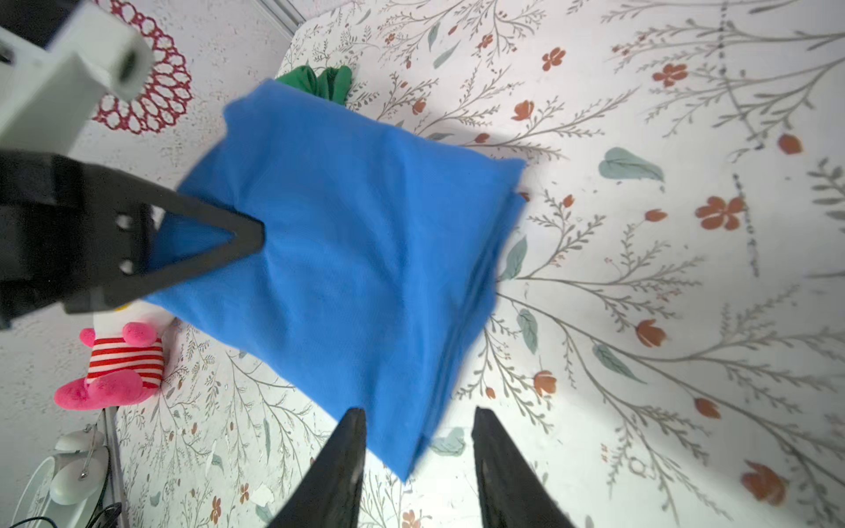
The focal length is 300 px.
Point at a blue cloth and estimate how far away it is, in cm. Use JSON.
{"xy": [359, 303], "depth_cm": 18.0}
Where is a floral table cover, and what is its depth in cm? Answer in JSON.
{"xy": [655, 365], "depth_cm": 13.2}
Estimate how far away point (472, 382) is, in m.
0.175
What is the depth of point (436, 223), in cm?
17.8
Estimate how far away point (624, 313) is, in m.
0.144
